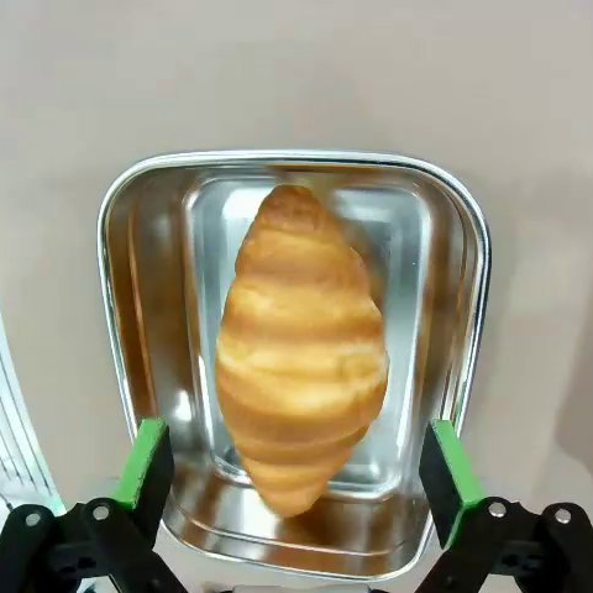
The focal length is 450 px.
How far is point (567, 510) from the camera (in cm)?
8.2
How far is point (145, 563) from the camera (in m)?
0.07
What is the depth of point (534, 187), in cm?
16.1
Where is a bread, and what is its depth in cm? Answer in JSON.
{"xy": [300, 367], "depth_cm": 15.3}
